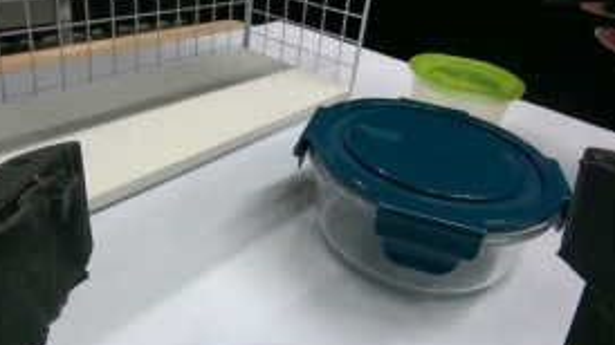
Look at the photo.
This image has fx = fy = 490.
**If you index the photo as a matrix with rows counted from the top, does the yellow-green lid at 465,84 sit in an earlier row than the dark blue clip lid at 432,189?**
Yes.

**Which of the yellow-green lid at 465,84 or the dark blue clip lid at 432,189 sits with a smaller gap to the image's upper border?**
The yellow-green lid.

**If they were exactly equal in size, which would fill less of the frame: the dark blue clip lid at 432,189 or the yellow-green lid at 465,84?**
The yellow-green lid.

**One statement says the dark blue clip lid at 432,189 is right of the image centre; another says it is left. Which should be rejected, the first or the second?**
The second.

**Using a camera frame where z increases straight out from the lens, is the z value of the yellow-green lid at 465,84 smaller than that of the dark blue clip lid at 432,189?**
No.

